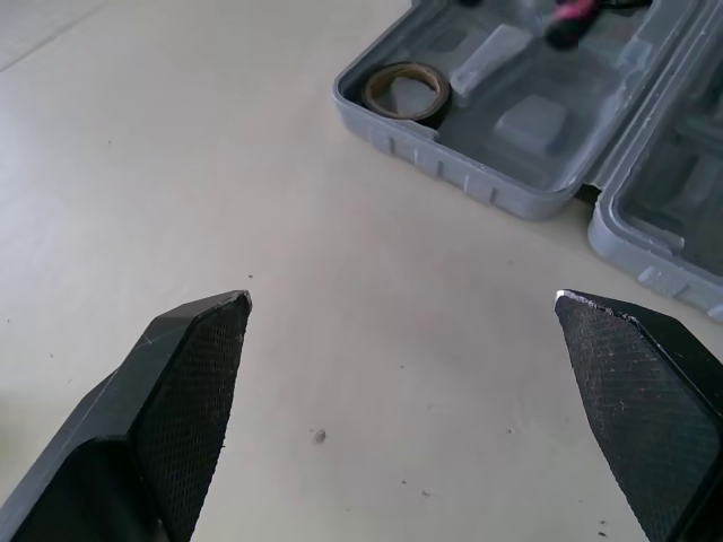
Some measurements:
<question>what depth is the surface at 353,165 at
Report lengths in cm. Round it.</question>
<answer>20 cm</answer>
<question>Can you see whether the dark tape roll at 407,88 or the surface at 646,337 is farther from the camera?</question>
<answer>the dark tape roll at 407,88</answer>
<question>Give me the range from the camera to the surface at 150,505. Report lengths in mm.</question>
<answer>61 mm</answer>
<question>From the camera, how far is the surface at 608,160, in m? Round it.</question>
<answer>0.18 m</answer>
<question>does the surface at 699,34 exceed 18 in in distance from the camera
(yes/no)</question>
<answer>no</answer>
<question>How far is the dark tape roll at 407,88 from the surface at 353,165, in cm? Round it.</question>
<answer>5 cm</answer>
